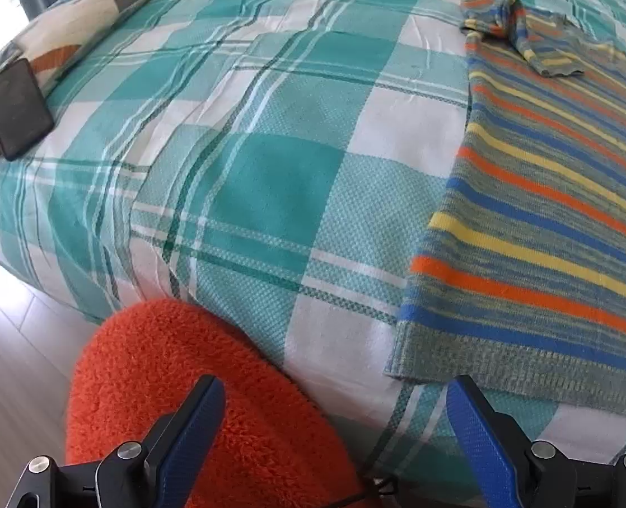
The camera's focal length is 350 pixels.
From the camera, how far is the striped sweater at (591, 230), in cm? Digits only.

17.8

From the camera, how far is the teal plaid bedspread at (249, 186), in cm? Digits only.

21.8

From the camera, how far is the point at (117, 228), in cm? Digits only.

22.8

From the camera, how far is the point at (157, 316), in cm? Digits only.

19.4

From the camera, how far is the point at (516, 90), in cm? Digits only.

24.4

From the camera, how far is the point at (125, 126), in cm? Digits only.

25.9

